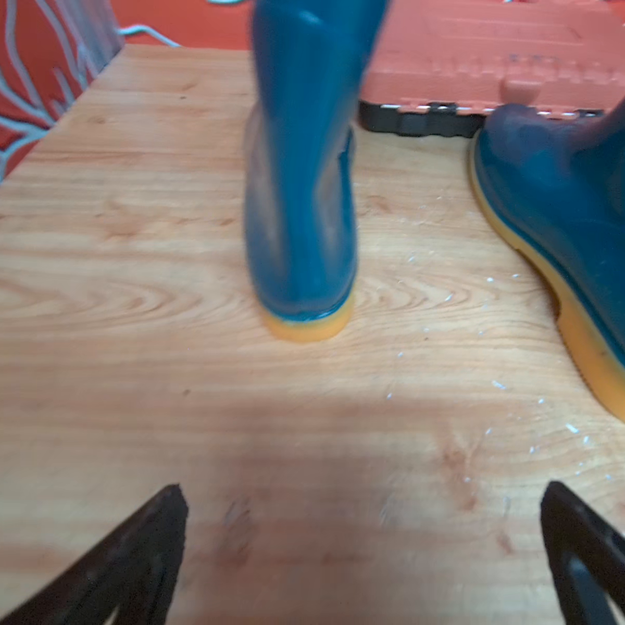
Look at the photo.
Prompt: Under 20 inches from my fingertips to the orange case seen at column 503, row 58?
Response: Yes

